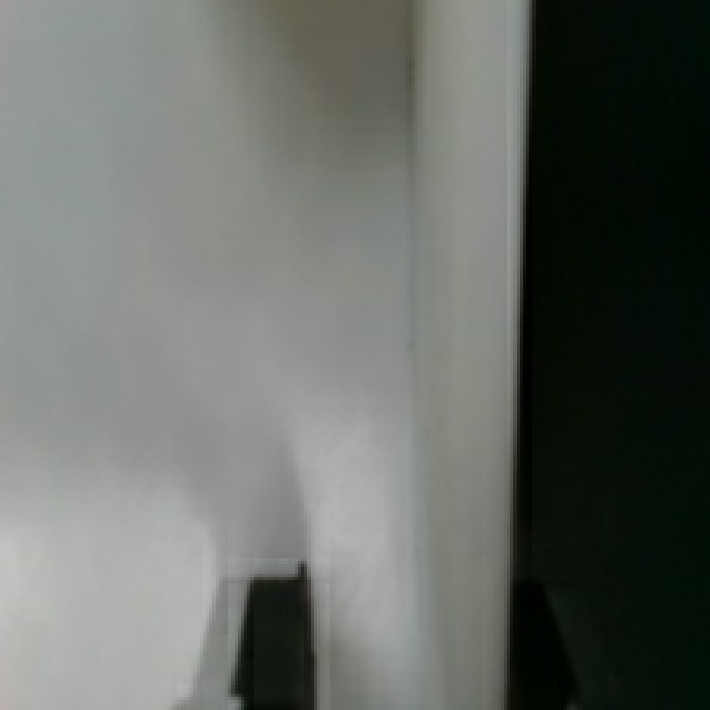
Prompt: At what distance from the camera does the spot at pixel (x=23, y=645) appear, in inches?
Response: About 3.4 in from the camera.

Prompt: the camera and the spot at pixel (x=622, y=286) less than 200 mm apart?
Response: yes

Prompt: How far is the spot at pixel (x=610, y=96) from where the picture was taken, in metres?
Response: The depth is 0.080 m.

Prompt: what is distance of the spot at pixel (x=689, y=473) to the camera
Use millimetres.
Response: Looks like 95 mm.

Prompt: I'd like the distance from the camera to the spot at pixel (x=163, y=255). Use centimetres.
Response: Roughly 7.2 cm.

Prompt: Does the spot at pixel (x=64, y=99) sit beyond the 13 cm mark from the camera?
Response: no

